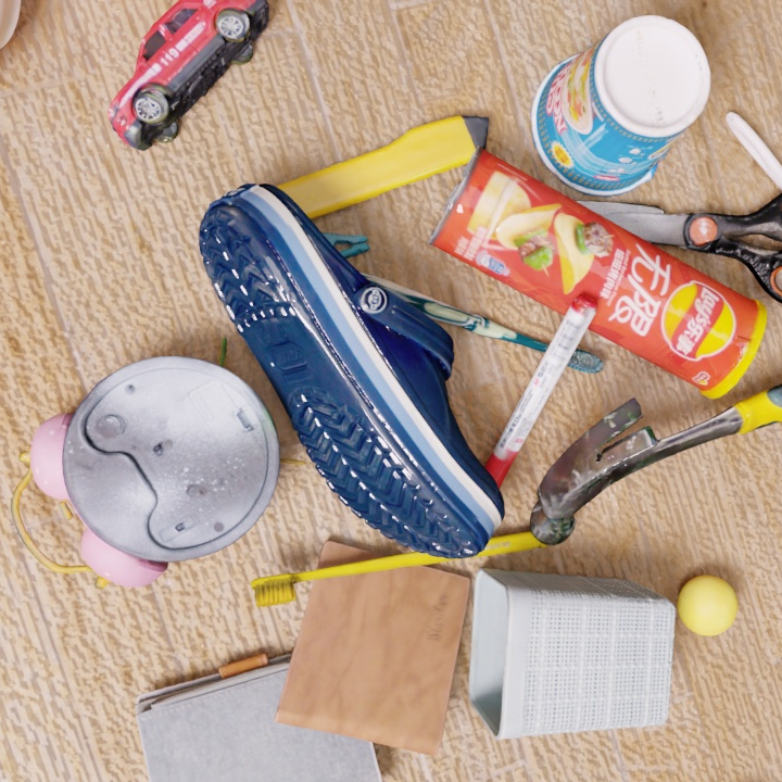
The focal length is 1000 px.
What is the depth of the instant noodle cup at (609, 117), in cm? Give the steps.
Endpoints: (682, 25), (562, 182)
Actual span ≈ 12.4 cm
Span in the image = √((682 - 562)² + (182 - 25)²) = 198 px
Depth = focal length × actual span / span in the image = 1000 × 12.4 / 198 = 62.6 cm
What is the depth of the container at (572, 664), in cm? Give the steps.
Endpoints: (470, 654), (672, 654)
Actual span ≈ 12.8 cm
Span in the image = 672 - 470 = 202 px
Depth = focal length × actual span / span in the image = 1000 × 12.8 / 202 = 63.4 cm
